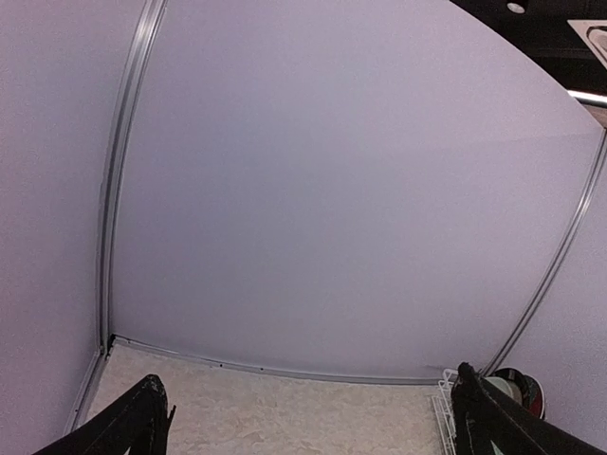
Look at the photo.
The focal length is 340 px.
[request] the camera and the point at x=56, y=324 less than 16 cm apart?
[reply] No.
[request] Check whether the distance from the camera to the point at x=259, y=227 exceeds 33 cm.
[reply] Yes.
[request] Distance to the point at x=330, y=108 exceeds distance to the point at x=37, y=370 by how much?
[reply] 23.8 cm.
